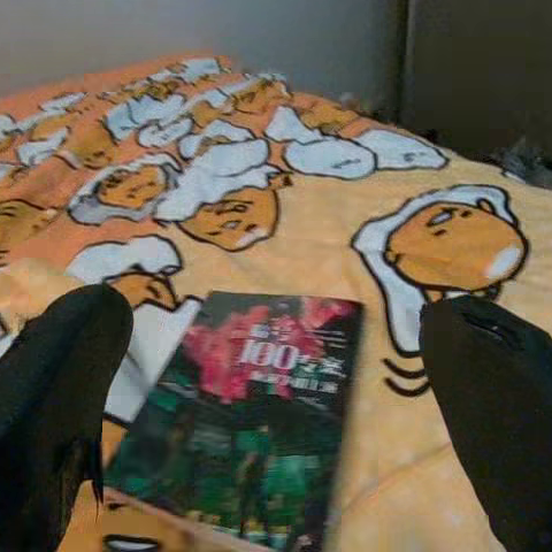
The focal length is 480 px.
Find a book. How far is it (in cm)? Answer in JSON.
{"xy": [254, 414], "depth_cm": 31.2}
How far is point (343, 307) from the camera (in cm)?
37.4
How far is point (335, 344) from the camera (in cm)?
34.8
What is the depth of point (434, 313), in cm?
9.5
